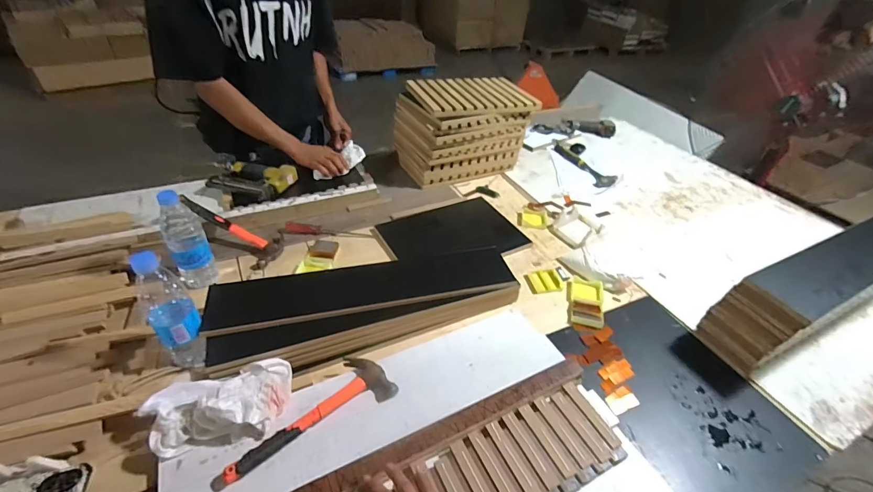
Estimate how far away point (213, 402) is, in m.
0.538
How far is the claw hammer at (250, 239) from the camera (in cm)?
88.3
